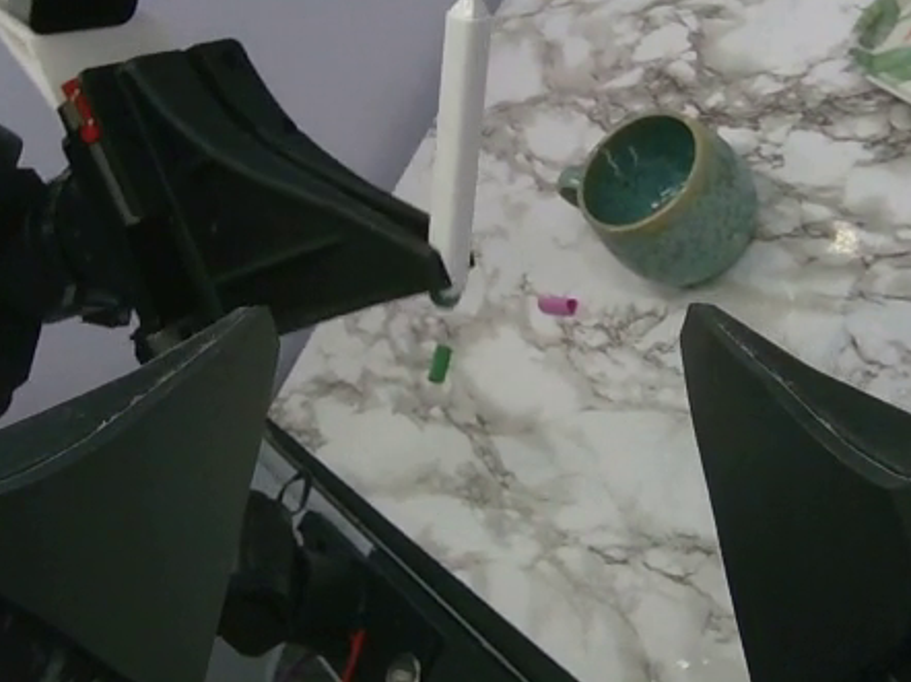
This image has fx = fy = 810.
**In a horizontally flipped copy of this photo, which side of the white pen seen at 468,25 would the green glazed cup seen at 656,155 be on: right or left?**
left

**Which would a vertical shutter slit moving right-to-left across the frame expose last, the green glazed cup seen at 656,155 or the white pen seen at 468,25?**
the white pen

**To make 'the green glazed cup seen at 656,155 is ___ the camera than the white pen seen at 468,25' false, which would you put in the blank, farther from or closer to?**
closer to

